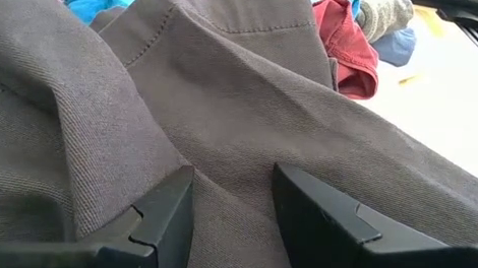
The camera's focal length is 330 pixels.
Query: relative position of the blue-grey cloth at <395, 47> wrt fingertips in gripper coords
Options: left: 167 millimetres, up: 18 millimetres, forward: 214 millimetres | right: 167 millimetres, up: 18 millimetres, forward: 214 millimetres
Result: right: 167 millimetres, up: 18 millimetres, forward: 214 millimetres
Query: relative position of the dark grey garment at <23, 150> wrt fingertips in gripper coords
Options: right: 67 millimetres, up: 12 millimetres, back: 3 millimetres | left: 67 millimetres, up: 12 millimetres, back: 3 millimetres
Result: left: 67 millimetres, up: 12 millimetres, back: 3 millimetres
